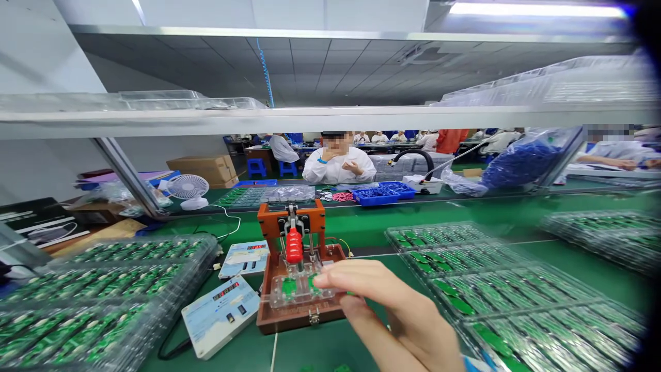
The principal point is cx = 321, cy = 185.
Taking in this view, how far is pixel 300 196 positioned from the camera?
2.823ft

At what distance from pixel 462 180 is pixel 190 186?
153.5 cm

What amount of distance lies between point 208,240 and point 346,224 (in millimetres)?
757

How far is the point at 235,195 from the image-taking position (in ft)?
3.194

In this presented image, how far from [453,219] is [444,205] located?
0.182 m

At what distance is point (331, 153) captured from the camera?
1.067 meters

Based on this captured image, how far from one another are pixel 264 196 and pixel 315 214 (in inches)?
25.44

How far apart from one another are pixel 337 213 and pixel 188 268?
0.765 meters

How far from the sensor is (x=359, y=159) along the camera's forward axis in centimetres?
116.3

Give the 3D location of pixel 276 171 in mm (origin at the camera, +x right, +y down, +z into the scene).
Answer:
(-1153, -478, 4181)

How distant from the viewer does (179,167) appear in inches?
75.57

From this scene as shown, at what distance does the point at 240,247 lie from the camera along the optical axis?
487 millimetres

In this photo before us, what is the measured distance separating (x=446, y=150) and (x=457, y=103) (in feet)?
13.541

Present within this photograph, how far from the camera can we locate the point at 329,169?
1.163 metres

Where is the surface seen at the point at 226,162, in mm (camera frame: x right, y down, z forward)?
(-1299, -435, 2223)

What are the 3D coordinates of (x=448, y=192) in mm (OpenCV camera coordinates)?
(767, 55, 975)

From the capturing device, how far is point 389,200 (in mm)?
794

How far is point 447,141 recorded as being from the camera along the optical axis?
3467 mm
